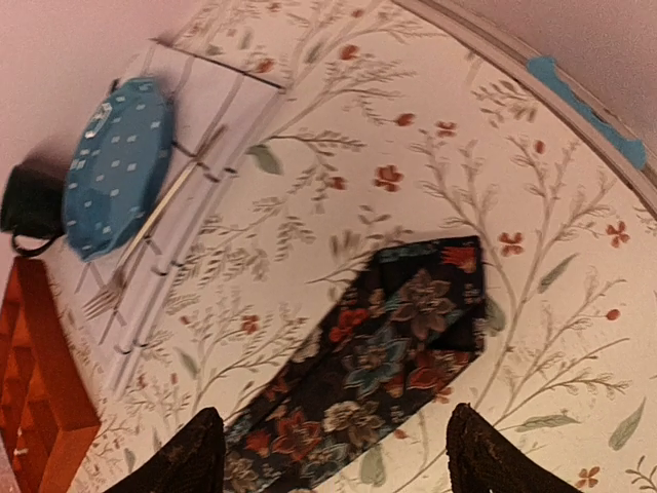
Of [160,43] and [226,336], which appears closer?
[226,336]

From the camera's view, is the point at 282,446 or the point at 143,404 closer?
the point at 282,446

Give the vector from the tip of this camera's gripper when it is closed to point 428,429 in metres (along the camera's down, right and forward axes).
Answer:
(0.048, 0.052, 0.073)

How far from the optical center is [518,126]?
0.564 feet

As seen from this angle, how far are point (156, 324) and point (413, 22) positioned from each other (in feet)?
1.008

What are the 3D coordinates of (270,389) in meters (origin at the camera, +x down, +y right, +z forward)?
(0.091, -0.037, 0.205)

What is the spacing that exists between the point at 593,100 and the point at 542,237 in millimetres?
95

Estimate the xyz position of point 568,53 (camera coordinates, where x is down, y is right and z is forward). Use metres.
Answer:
(-0.117, 0.146, 0.159)

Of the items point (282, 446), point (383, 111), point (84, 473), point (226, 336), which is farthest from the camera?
point (84, 473)

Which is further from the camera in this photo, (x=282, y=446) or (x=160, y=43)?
(x=160, y=43)

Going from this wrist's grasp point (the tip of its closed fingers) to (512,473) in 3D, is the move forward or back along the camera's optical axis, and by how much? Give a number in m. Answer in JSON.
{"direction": "back", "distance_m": 0.038}

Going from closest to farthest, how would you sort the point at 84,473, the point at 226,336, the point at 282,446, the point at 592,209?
the point at 592,209 → the point at 282,446 → the point at 226,336 → the point at 84,473

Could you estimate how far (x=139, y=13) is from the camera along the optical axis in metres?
0.310

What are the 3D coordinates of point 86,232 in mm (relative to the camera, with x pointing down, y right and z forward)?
(-13, -266, 319)

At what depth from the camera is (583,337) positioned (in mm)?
141

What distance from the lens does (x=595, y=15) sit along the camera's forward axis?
12.6cm

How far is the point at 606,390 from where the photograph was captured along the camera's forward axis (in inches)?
5.13

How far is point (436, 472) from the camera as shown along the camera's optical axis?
15.9 cm

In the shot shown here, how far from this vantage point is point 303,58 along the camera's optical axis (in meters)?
0.243

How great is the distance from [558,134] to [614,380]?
137mm

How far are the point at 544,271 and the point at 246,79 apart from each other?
0.829ft

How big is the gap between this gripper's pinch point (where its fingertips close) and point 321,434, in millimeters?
101

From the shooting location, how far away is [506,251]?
0.546 feet

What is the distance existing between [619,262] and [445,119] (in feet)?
0.420

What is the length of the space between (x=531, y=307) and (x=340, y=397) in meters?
0.111

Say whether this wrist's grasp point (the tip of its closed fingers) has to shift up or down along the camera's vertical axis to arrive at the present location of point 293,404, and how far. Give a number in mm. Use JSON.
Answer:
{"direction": "down", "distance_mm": 41}

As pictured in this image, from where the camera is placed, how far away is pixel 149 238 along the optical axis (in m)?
0.278
